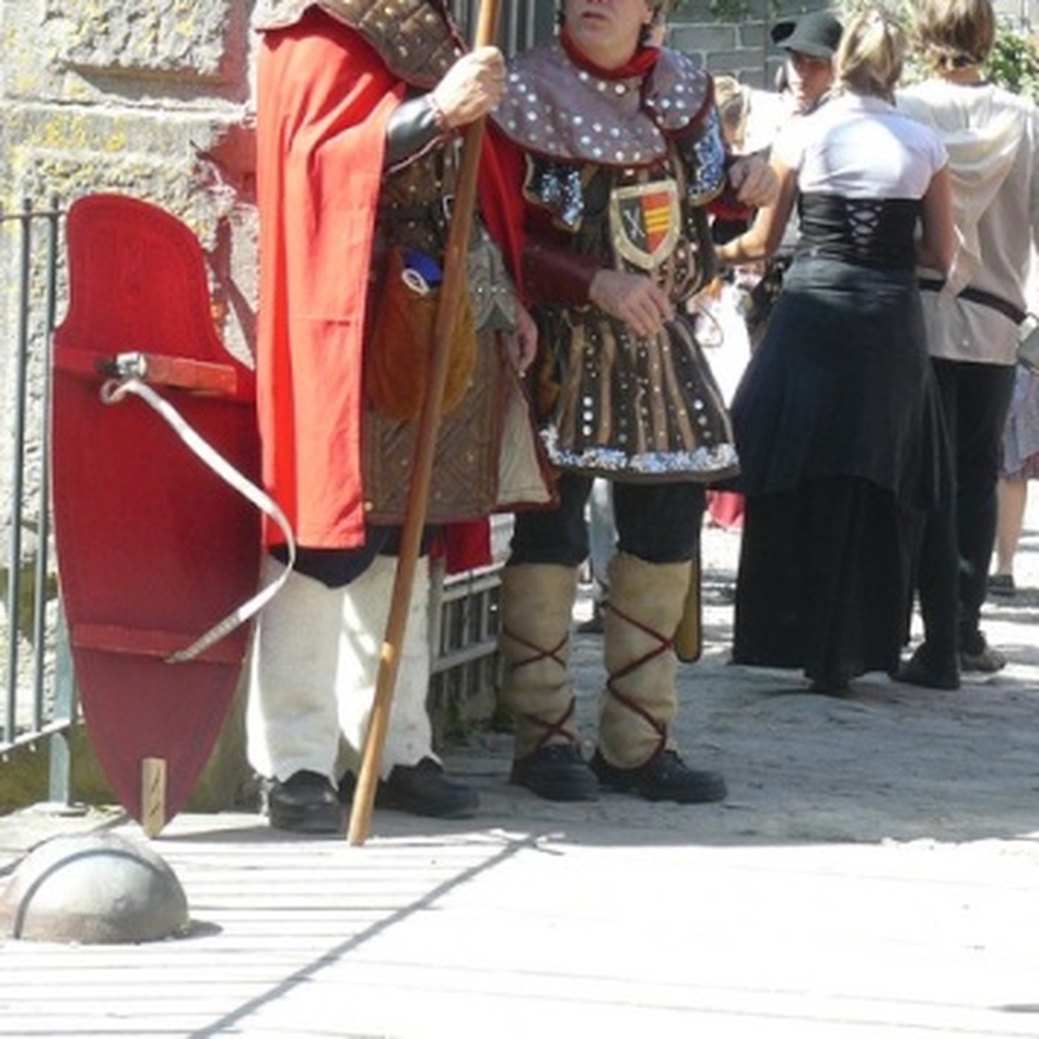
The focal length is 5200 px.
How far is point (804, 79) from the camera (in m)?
14.23
